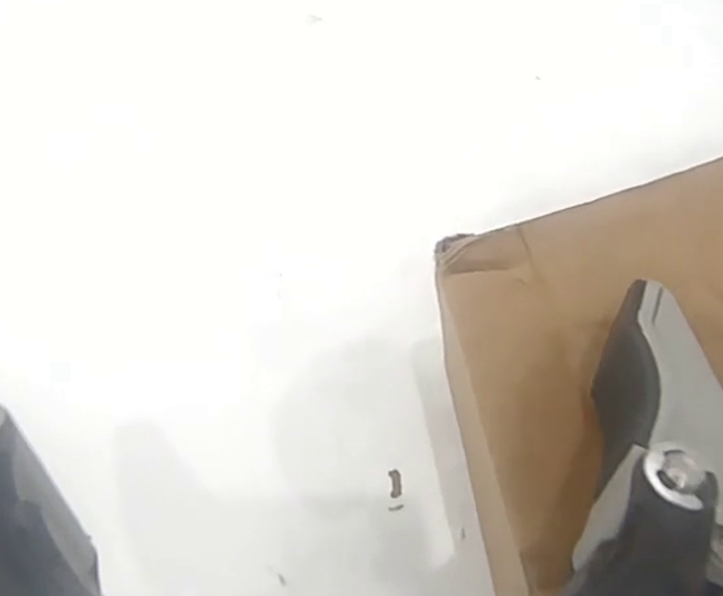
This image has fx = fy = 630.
Q1. Is the surface at (518, 534) farther from the camera than the surface at (174, 332), or is it the other way around?
A1. The surface at (174, 332).

Q2. How far does the camera sit from the surface at (38, 526)? No need to be exact. Spell it out.
A2. Seventy-four millimetres.

Q3. What's the as-the-crow-flies distance from the surface at (174, 332) to the surface at (518, 534)? No need to be exact. Spell it out.
A3. One hundred fifty-three millimetres.

Q4. Please report the distance between the lens and the surface at (256, 223). No need to be exact. Spell it out.
A4. Two hundred forty-six millimetres.

Q5. What's the z-distance of the surface at (481, 338) from the camera? No need to be exact. Spell it out.
A5. One hundred thirty-one millimetres.

Q6. Quick one: depth of the surface at (16, 328)? No need to be exact. Spell it out.
A6. Two hundred forty-one millimetres.

Q7. What distance separates the surface at (23, 57) from the camera? No need to be exact. Spell it out.
A7. Three hundred five millimetres.

Q8. Please estimate how far the surface at (16, 328) lies from the surface at (23, 57). No need to be exact. Spell it out.
A8. One hundred fifty-six millimetres.

